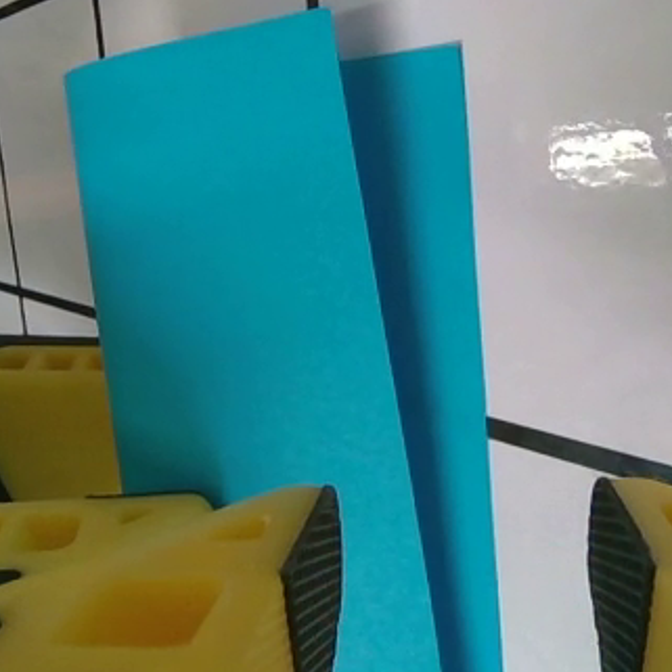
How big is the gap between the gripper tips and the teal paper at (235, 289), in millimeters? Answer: About 78 millimeters.
